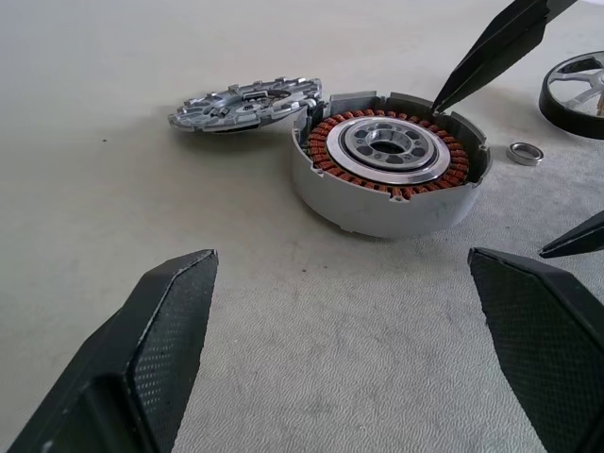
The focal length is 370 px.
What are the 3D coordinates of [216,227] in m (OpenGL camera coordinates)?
(-0.042, 0.000, -0.183)

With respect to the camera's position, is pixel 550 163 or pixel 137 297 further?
pixel 550 163

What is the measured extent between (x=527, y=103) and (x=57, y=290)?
348mm

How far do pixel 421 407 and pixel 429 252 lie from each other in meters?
0.077

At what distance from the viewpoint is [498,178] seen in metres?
0.228

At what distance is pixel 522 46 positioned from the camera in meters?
0.167

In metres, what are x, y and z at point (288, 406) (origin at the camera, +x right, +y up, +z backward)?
(-0.005, -0.063, -0.130)

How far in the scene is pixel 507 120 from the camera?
28.1 cm

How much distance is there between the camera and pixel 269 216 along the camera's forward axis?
194mm

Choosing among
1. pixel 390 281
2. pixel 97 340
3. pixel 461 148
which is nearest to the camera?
pixel 97 340

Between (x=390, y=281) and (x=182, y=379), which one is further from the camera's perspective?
(x=390, y=281)

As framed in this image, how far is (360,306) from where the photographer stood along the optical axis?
160mm

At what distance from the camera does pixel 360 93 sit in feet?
0.791

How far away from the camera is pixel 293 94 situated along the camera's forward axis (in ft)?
0.790

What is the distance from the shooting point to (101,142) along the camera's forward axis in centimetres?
22.2

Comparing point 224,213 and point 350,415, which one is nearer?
point 350,415

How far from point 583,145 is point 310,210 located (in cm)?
21.2

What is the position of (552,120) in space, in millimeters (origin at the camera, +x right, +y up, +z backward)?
(188, 81, -276)

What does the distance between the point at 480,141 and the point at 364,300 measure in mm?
120

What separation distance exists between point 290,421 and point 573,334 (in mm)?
95

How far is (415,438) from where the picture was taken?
4.93 inches

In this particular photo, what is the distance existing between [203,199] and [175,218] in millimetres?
19

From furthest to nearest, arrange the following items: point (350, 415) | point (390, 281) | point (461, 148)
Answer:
point (461, 148) > point (390, 281) > point (350, 415)
